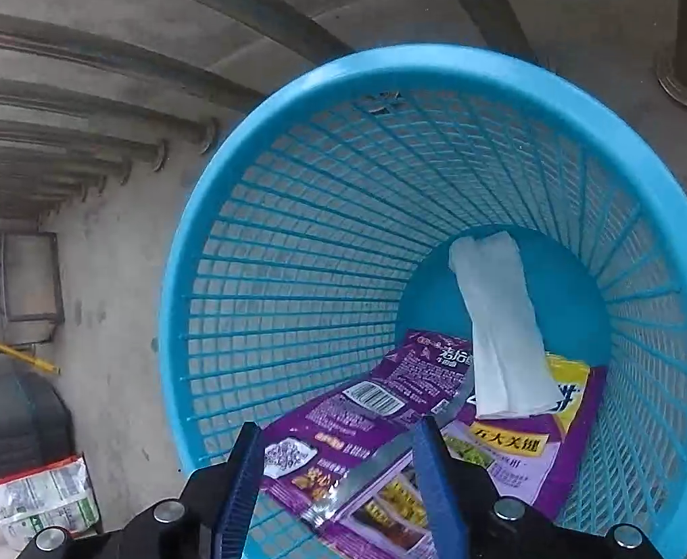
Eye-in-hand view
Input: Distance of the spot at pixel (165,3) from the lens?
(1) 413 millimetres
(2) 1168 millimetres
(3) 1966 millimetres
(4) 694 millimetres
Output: 1
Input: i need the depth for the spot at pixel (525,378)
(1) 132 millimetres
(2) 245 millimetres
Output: 2
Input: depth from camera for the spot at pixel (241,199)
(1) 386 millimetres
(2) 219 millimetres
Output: 2
